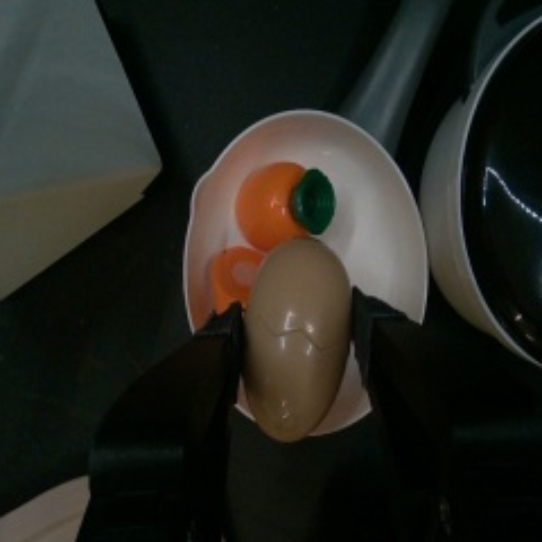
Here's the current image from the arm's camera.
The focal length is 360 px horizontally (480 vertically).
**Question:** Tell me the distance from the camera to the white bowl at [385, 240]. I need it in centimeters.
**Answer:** approx. 19 cm

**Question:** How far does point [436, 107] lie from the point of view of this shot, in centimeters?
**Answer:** approx. 19 cm

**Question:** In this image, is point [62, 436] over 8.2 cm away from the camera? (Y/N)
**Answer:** Y

